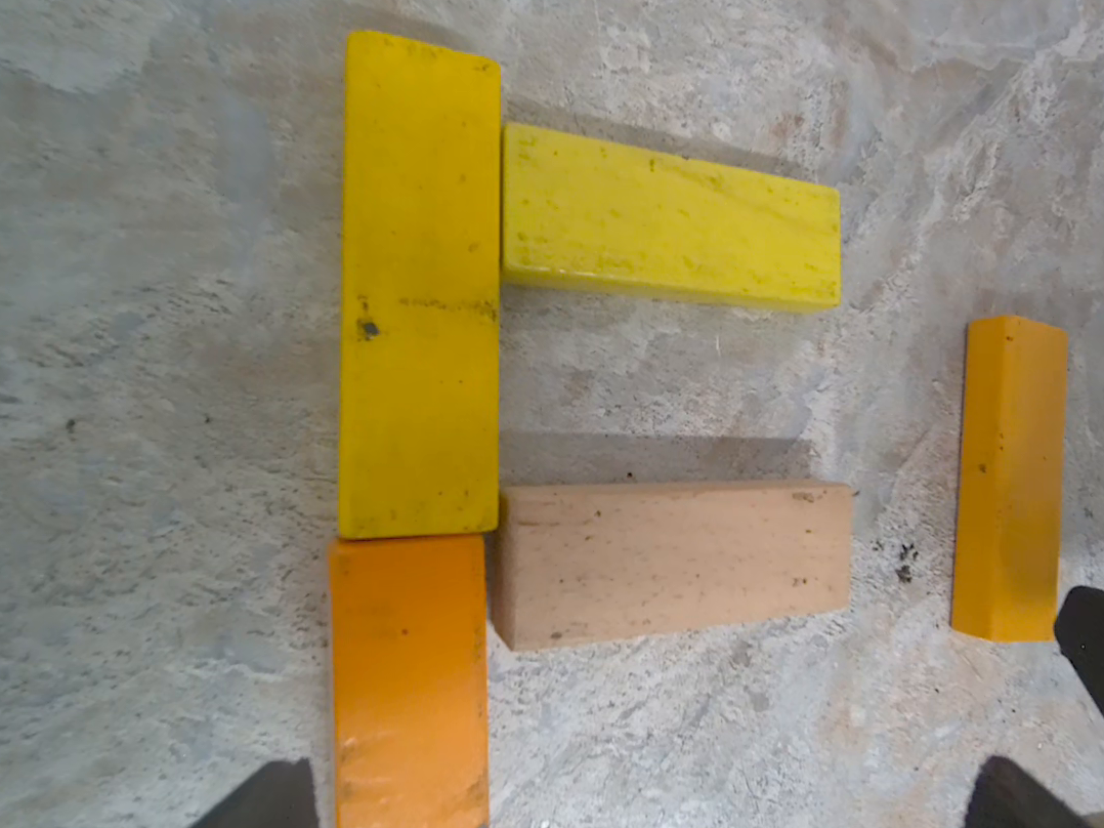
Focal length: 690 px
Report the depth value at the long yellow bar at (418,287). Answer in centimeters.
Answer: Approximately 12.9 centimeters
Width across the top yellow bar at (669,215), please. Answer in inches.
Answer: Approximately 1.2 inches
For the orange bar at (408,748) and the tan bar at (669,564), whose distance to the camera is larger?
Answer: The tan bar
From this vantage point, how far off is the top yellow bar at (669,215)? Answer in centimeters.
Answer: Approximately 15.3 centimeters
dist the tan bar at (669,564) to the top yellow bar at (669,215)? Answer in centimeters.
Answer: Approximately 7.2 centimeters
